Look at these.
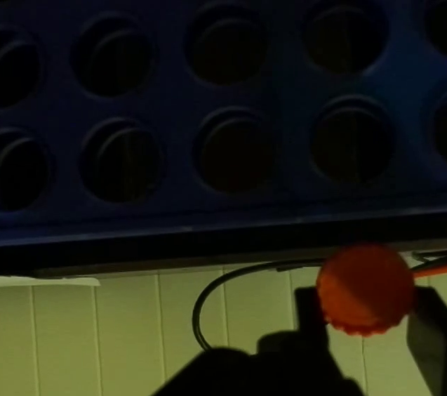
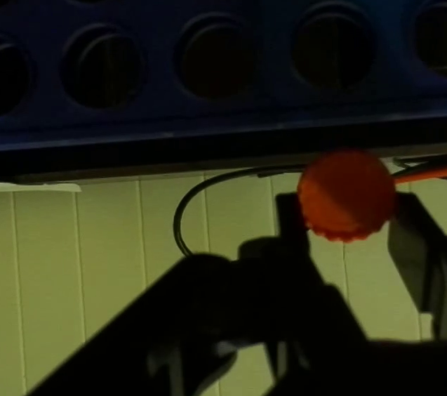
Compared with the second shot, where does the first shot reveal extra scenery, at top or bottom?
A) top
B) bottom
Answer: A
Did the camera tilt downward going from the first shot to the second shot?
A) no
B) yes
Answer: B
